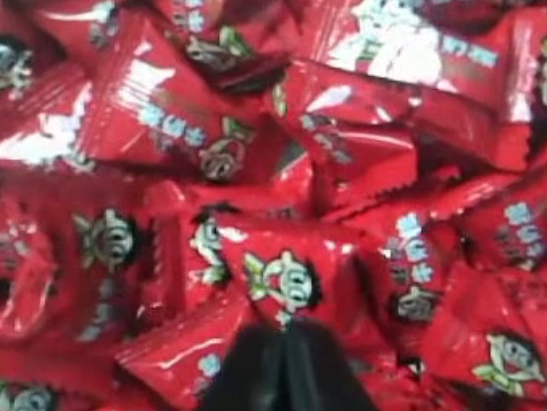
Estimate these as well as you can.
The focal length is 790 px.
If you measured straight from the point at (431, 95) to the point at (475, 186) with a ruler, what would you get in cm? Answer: Roughly 2.2 centimetres.
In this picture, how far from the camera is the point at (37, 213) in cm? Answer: The point at (37, 213) sits about 15.0 centimetres away.
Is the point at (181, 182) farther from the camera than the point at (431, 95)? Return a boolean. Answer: True
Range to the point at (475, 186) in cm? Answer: Its depth is about 15.2 centimetres.
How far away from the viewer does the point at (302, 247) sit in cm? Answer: About 15.0 centimetres from the camera.
